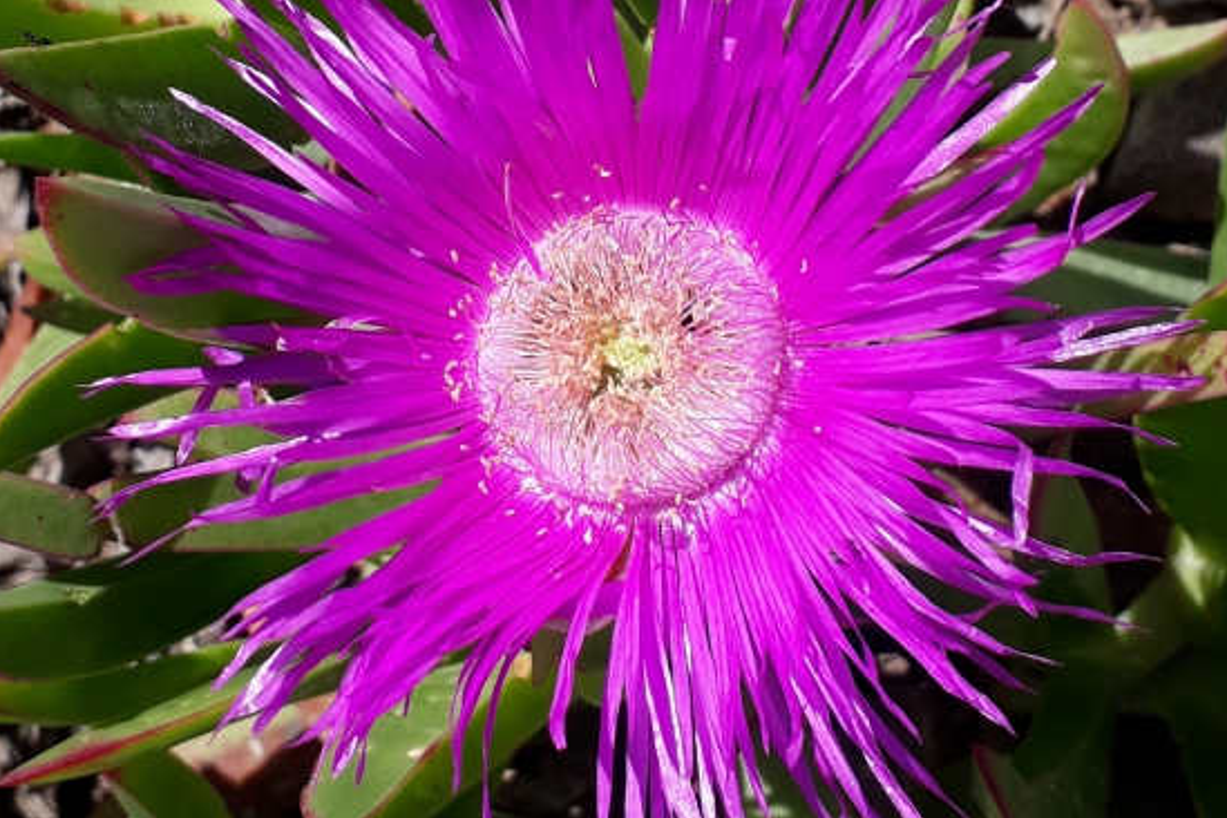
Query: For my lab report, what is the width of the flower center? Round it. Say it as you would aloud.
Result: one inch
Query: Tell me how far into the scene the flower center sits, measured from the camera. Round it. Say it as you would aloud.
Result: eight inches
